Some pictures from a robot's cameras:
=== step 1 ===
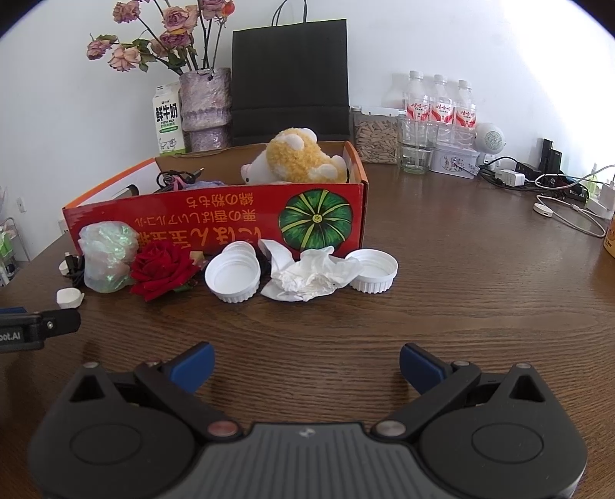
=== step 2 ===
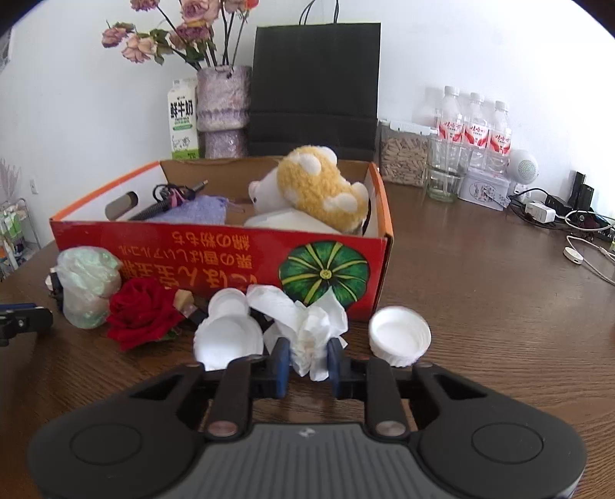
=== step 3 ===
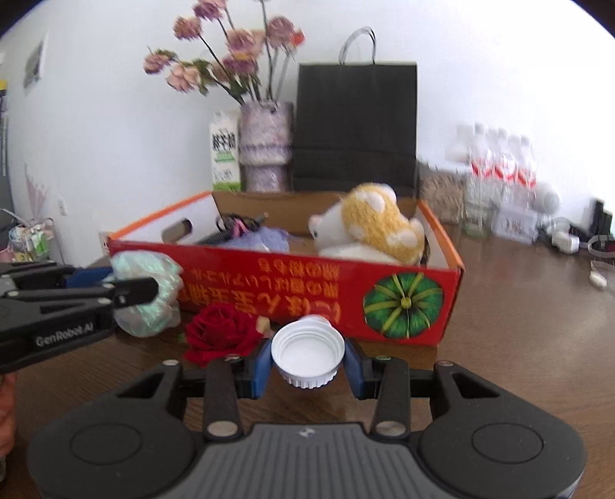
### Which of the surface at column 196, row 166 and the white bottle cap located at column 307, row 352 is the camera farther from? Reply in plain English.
The surface at column 196, row 166, it's more distant.

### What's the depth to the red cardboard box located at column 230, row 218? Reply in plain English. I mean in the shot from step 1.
That's 22.8 cm.

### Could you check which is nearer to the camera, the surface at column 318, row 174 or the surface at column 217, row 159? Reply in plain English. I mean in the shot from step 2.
The surface at column 318, row 174.

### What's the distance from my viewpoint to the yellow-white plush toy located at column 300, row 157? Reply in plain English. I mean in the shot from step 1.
It's about 29.7 cm away.

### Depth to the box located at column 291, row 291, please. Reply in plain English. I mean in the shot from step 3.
About 21.4 cm.

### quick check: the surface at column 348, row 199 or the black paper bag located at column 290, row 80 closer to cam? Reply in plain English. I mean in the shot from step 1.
That would be the surface at column 348, row 199.

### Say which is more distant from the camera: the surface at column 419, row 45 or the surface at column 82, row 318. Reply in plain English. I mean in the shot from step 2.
The surface at column 419, row 45 is farther.

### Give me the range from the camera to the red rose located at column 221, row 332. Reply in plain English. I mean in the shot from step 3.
The red rose located at column 221, row 332 sits about 18.3 cm away.

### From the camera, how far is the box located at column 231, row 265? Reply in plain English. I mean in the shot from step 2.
Approximately 19.2 cm.

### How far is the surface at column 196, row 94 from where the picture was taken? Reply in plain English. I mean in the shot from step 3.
The surface at column 196, row 94 sits about 66.1 cm away.

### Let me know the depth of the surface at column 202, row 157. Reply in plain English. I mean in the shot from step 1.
About 41.3 cm from the camera.

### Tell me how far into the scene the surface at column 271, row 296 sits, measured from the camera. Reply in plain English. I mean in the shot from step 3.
I'd estimate 22.1 cm.

